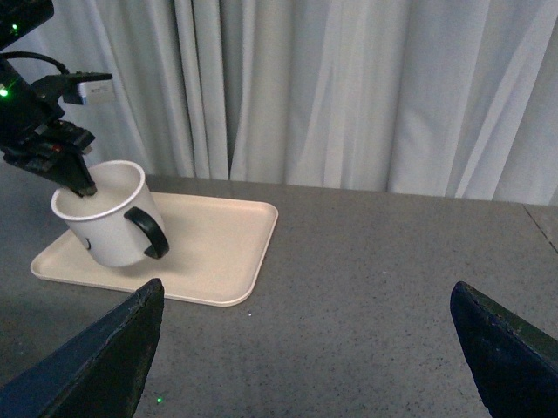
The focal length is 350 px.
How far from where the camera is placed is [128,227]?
1.245 ft

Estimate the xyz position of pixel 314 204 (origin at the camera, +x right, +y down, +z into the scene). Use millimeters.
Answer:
(62, -16, 613)

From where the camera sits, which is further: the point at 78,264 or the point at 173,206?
the point at 173,206

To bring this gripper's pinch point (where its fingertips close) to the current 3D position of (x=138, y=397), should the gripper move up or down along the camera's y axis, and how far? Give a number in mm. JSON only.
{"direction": "down", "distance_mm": 24}

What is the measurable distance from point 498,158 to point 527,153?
42mm

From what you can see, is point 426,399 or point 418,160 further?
point 418,160

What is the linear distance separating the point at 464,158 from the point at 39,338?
0.631 metres

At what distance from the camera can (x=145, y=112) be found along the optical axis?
2.170ft

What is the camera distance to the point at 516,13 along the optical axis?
0.427m

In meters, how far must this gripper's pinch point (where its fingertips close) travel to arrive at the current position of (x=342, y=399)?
0.267

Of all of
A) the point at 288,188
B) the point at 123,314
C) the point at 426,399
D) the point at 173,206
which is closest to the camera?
the point at 123,314

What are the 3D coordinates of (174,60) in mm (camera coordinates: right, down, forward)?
(-173, -253, 572)

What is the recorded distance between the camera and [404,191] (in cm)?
62.0

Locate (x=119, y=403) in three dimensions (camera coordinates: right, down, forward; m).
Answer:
(-0.036, 0.043, 0.077)

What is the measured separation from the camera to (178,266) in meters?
0.474

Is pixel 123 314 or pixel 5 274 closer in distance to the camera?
pixel 123 314

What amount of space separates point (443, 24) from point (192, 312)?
0.483 metres

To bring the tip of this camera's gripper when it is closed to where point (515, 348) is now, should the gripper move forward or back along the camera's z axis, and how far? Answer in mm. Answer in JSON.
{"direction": "back", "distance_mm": 25}

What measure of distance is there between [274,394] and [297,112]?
1.393 ft

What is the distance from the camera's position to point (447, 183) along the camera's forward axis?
0.593 m

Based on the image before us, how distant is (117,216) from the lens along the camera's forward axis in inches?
14.33

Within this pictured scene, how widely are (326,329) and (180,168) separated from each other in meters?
0.461

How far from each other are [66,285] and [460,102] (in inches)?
23.39

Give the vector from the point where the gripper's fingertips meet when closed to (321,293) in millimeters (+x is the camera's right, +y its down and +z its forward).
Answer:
(44, 77, 327)

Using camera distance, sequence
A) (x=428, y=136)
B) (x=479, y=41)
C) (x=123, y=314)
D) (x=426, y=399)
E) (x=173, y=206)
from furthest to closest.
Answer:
(x=173, y=206), (x=428, y=136), (x=479, y=41), (x=426, y=399), (x=123, y=314)

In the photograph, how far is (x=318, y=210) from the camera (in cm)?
59.5

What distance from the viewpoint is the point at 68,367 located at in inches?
2.57
